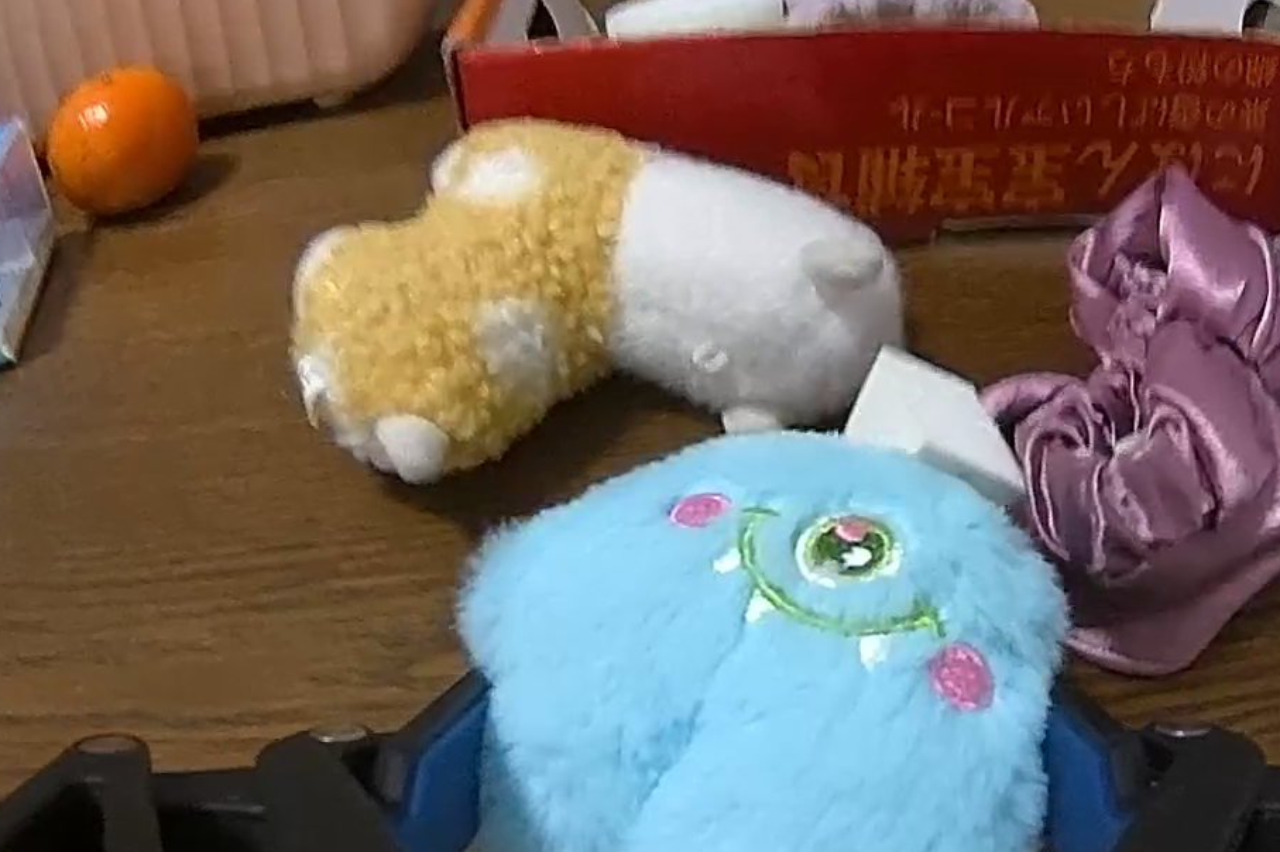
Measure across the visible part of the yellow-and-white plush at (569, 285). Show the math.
True size ≈ 12.6 cm
Edges: (291, 329), (879, 238)
Size in the image = √((879 − 291)² + (329 − 238)²) = 595 px
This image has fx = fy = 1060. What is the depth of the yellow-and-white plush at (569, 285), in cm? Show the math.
Depth = focal length × true size ÷ size in the image = 1060 × 12.6 ÷ 595 = 22.4 cm
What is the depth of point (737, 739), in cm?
12.0
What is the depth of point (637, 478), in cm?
15.4
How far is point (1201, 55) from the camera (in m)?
0.277
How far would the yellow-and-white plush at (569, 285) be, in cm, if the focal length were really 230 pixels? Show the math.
Depth = focal length × true size ÷ size in the image = 230 × 12.6 ÷ 595 = 4.9 cm
